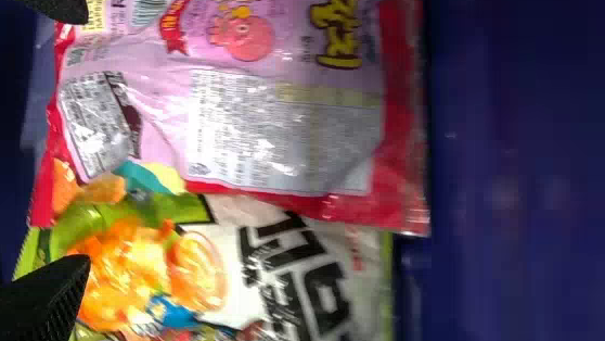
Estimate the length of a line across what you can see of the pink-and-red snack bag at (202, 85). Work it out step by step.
Actual size ≈ 20.6 cm
Endpoints: (58, 85), (421, 85)
Size in the image = 421 − 58 = 363 px
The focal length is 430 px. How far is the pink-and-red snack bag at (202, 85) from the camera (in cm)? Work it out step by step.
Distance = focal length × actual size ÷ size in the image = 430 × 20.6 ÷ 363 = 24.4 cm
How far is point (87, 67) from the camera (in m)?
0.232
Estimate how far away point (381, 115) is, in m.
0.240
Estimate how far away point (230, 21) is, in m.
0.237
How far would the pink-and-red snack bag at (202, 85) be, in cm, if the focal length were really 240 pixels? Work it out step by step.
Distance = focal length × actual size ÷ size in the image = 240 × 20.6 ÷ 363 = 13.6 cm
